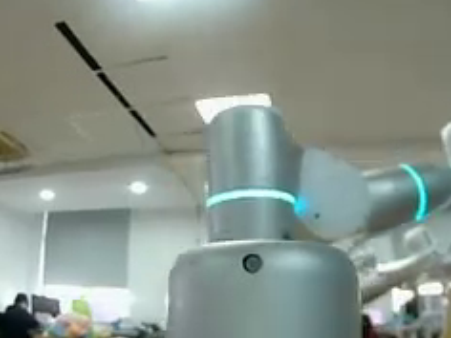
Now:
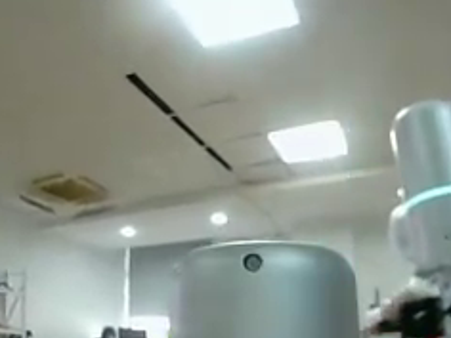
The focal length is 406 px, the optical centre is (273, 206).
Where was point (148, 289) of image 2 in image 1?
[62, 255]
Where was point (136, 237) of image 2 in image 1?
[54, 201]
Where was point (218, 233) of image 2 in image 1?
[137, 204]
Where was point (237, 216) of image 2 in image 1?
[157, 187]
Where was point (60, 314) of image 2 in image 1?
out of view
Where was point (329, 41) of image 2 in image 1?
[272, 8]
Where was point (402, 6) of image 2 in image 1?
out of view
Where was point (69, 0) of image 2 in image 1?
out of view
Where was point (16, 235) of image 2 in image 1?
out of view
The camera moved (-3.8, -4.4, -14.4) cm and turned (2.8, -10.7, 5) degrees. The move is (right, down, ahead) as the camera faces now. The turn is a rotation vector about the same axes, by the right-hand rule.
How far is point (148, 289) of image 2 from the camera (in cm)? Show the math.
In image 1: (62, 255)
Lens distortion: too large to triangulate
Depth ≈ 545.4 cm
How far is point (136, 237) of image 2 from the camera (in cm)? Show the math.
In image 1: (54, 201)
Lens distortion: too large to triangulate
Depth ≈ 548.0 cm
